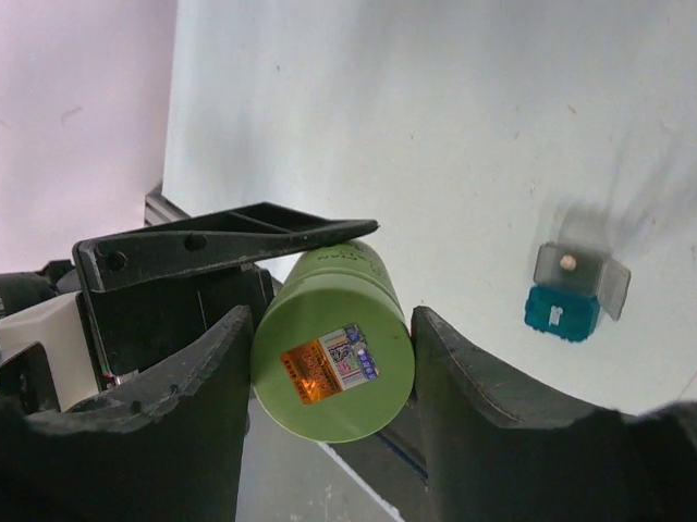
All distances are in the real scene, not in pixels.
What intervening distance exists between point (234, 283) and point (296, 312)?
0.12 m

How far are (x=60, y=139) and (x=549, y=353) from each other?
2.163 ft

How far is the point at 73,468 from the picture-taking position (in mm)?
51

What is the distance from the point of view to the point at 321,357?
133mm

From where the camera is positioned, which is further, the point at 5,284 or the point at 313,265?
the point at 5,284

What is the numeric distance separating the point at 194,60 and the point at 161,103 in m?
0.13

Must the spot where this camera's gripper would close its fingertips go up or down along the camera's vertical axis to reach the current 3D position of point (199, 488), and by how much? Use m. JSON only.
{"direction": "down", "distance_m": 0.025}

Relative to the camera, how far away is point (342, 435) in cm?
14.0

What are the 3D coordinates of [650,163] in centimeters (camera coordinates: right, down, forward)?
(17.4, -5.6, 27.3)

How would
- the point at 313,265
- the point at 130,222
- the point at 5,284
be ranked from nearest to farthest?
the point at 313,265 → the point at 5,284 → the point at 130,222

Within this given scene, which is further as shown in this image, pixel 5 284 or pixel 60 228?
pixel 60 228

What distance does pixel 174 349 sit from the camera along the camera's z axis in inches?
8.66

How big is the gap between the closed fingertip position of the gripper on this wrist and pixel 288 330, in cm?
2.2

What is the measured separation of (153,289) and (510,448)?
0.18 metres

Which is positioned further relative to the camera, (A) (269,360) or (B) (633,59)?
(B) (633,59)

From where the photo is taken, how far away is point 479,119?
342mm

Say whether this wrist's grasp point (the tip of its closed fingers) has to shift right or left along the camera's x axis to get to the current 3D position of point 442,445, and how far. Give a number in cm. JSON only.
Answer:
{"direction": "right", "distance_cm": 2.6}

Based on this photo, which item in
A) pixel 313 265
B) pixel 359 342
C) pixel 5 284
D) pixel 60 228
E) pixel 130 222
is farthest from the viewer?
pixel 130 222

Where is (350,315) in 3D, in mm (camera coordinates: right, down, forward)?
(0, 15, 131)

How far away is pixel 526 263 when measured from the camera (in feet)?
1.09

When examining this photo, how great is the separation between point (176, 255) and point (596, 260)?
9.84 inches

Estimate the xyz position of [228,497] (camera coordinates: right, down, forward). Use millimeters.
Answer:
(-28, 56, 109)

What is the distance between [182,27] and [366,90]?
1.156ft

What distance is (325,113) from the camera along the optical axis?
0.45 m

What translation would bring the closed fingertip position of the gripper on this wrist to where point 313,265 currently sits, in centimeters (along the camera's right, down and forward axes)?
(-0.8, -1.6, 1.7)

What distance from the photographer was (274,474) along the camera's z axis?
1.923ft

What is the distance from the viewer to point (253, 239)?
20.7 centimetres
